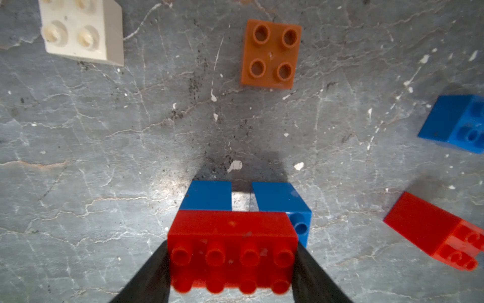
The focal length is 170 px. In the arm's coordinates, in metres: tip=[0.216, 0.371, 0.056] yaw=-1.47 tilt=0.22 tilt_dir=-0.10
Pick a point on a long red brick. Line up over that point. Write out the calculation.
Long red brick: pixel (231, 246)
Going straight down, the gripper lands at: (234, 248)
Gap right in the image ≈ -0.002 m
Gap up in the image ≈ 0.011 m
Image right, in the arm's axes = (cos(yaw), sin(yaw)) = (cos(-1.47), sin(-1.47)) = (0.101, -0.995)
Image up, in the arm's axes = (-sin(yaw), cos(yaw)) = (0.995, 0.101)
Move = gap right × image right + gap up × image up = -0.002 × (0.101, -0.995) + 0.011 × (0.995, 0.101) = (0.011, 0.003) m
Target = tip + move = (0.216, 0.371) + (0.011, 0.003) = (0.227, 0.374) m
Distance to move = √(0.011² + 0.003²) = 0.011 m
Lined up before moving (within 0.02 m)? 0.011 < 0.02, so yes
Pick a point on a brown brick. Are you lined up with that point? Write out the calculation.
Brown brick: pixel (271, 53)
Going straight down, the gripper lands at: (234, 248)
Gap right in the image ≈ 0.022 m
Gap up in the image ≈ 0.100 m
Image right, in the arm's axes = (cos(yaw), sin(yaw)) = (cos(-1.47), sin(-1.47)) = (0.101, -0.995)
Image up, in the arm's axes = (-sin(yaw), cos(yaw)) = (0.995, 0.101)
Move = gap right × image right + gap up × image up = 0.022 × (0.101, -0.995) + 0.100 × (0.995, 0.101) = (0.102, -0.012) m
Target = tip + move = (0.216, 0.371) + (0.102, -0.012) = (0.318, 0.359) m
Distance to move = √(0.102² + (-0.012)²) = 0.103 m
Lined up (within 0.02 m)? 0.103 ≥ 0.02, so no
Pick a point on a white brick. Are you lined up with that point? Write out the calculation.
White brick: pixel (78, 31)
Going straight down, the gripper lands at: (234, 248)
Gap right in the image ≈ -0.082 m
Gap up in the image ≈ 0.108 m
Image right, in the arm's axes = (cos(yaw), sin(yaw)) = (cos(-1.47), sin(-1.47)) = (0.101, -0.995)
Image up, in the arm's axes = (-sin(yaw), cos(yaw)) = (0.995, 0.101)
Move = gap right × image right + gap up × image up = -0.082 × (0.101, -0.995) + 0.108 × (0.995, 0.101) = (0.099, 0.092) m
Target = tip + move = (0.216, 0.371) + (0.099, 0.092) = (0.315, 0.463) m
Distance to move = √(0.099² + 0.092²) = 0.135 m
Lined up (within 0.02 m)? 0.135 ≥ 0.02, so no
